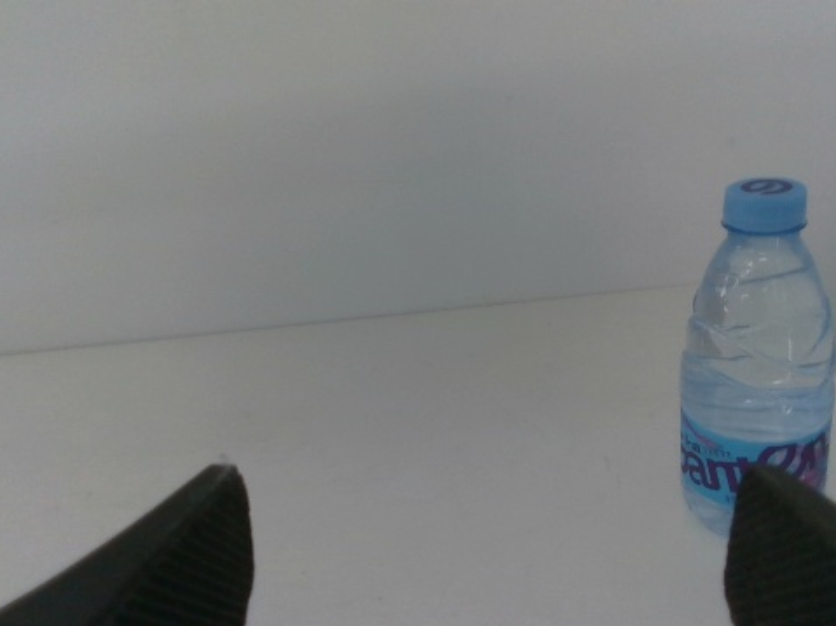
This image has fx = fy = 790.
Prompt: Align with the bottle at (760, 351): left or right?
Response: right

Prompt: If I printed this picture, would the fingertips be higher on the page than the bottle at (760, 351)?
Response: no

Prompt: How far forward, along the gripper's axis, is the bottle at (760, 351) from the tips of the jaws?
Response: 21.1 centimeters

